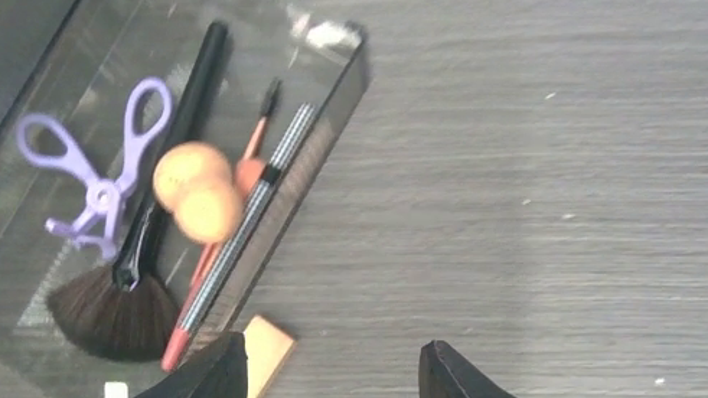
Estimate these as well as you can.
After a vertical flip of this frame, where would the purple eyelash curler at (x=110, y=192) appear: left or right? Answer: left
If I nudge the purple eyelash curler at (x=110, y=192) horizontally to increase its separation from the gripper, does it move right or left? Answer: left
